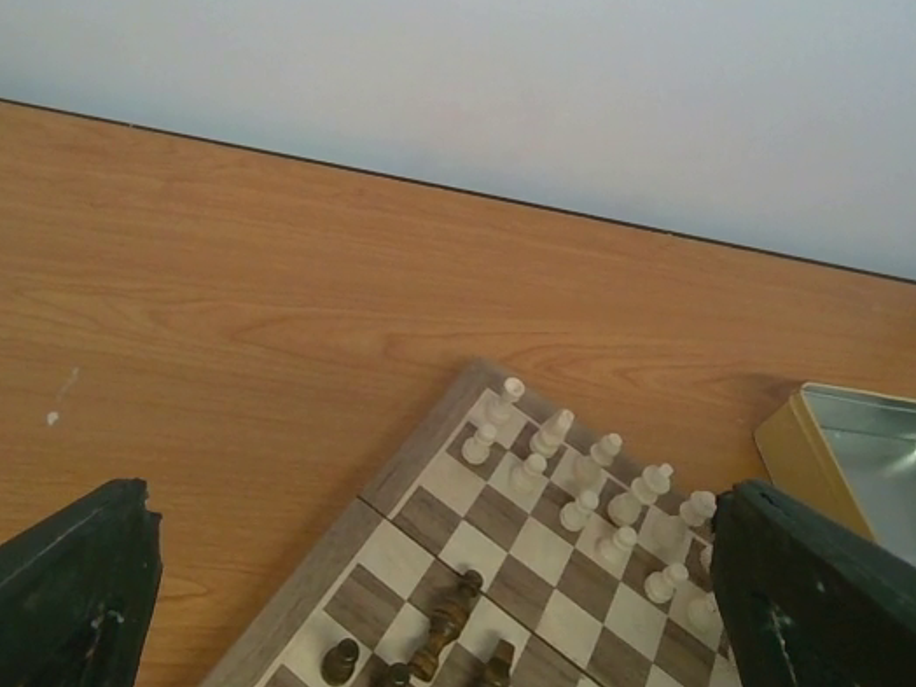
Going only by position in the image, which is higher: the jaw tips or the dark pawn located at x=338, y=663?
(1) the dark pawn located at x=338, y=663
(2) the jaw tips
2
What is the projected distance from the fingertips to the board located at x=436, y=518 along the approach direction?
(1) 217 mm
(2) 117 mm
1
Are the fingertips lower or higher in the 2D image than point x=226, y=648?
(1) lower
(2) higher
2
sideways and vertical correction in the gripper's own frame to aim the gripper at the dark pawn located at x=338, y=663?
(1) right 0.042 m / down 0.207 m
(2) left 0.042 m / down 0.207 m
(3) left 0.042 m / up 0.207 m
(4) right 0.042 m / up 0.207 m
2
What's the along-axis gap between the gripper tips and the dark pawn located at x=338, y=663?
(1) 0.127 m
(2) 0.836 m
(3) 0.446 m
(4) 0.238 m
1
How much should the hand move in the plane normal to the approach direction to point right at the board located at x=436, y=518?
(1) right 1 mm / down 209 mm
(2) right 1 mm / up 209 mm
1
